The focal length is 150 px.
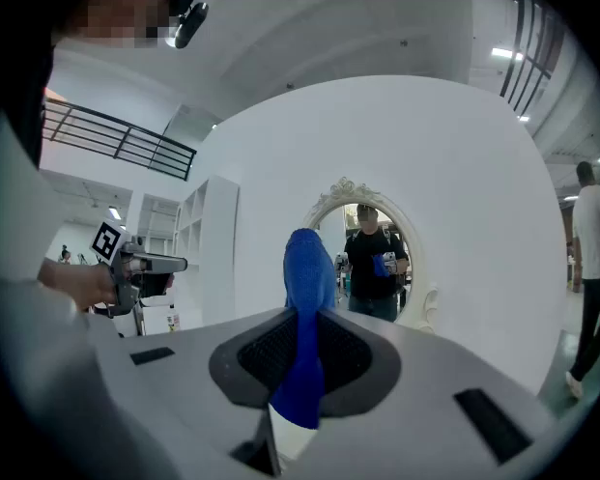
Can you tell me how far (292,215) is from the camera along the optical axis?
78.2 cm

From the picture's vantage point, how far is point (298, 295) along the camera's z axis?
0.345ft

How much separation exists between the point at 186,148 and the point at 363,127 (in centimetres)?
411.3

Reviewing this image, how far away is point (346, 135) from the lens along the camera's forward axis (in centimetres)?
64.3

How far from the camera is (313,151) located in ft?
2.47

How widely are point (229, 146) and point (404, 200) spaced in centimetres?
194.7

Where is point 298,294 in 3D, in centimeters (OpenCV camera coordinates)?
(-0.2, 4.1, 10.6)

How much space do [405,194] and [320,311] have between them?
580 millimetres

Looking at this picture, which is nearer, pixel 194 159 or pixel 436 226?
pixel 436 226

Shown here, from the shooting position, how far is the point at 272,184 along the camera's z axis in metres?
0.91

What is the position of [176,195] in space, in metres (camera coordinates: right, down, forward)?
(-2.658, -0.940, 2.543)

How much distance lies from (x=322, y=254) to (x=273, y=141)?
1.19 m

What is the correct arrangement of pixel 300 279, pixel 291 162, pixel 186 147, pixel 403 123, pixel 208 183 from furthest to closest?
pixel 186 147 > pixel 208 183 > pixel 291 162 > pixel 403 123 > pixel 300 279

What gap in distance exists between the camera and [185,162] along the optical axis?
9.096 feet

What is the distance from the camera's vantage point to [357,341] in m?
0.06

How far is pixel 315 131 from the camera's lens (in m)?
0.77

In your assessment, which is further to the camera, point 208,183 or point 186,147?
point 186,147

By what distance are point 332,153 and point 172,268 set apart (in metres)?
0.79

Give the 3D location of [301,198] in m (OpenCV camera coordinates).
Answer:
(0.010, -0.221, 0.757)

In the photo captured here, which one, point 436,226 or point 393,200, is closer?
point 436,226

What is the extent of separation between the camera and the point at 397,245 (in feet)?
1.60

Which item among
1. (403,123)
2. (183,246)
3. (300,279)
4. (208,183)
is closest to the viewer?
(300,279)

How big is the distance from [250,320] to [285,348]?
0.03 metres
